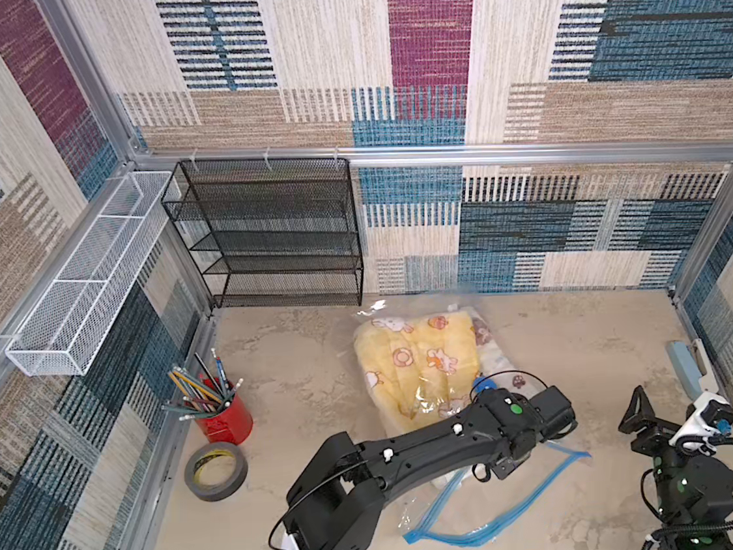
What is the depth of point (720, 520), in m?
0.629
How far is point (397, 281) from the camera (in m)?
1.233
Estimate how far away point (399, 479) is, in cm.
51.4
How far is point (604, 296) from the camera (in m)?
1.242
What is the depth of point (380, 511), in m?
0.481
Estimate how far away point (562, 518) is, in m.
0.882
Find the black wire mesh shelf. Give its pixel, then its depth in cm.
(254, 228), 110.7 cm
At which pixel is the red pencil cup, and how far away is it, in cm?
(238, 424), 96.5 cm
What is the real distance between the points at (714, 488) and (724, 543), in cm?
8.9
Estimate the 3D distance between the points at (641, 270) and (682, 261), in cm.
9.3
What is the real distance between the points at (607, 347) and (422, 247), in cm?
48.5
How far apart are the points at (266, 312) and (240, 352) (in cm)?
13.0
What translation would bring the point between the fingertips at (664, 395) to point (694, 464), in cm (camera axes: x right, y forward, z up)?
-4.7, -17.4, -6.9
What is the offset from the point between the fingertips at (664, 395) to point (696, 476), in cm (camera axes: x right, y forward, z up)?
-4.9, -18.4, -8.3
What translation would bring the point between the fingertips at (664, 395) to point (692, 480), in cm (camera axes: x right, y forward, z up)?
-5.6, -18.8, -8.7
